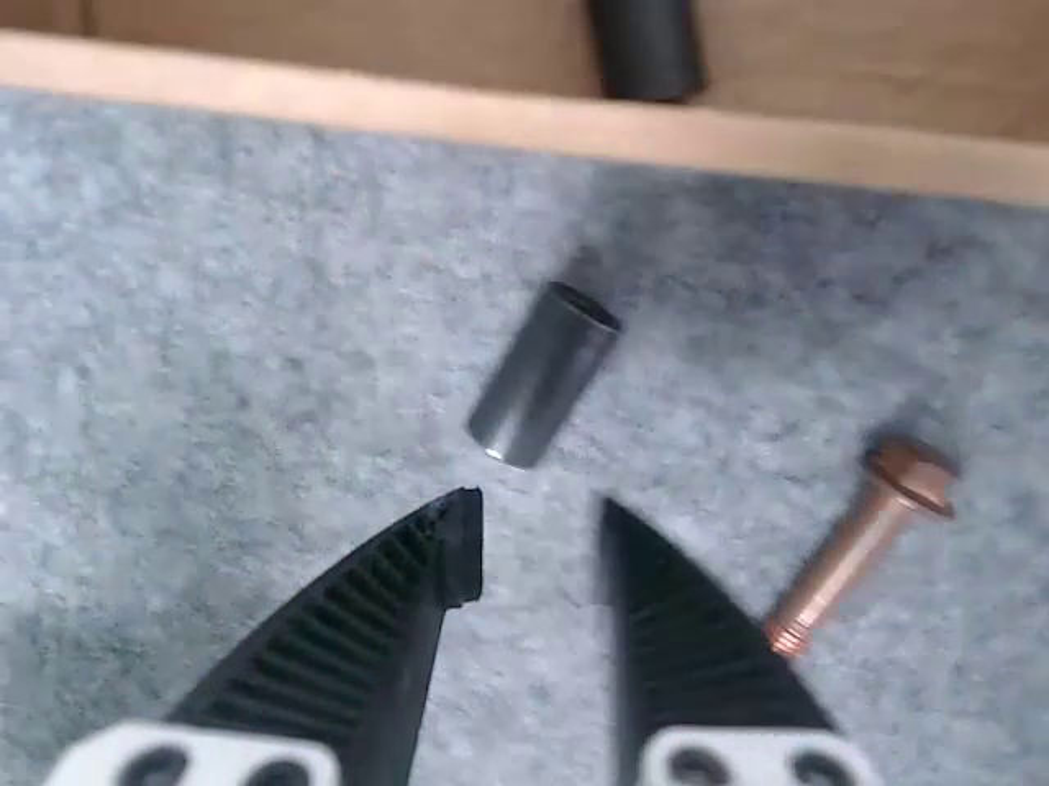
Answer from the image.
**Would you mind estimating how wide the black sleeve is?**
Approximately 0.7 inches.

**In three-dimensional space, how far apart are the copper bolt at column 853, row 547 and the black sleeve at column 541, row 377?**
That's roughly 2.9 inches.

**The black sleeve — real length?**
1.5 inches or so.

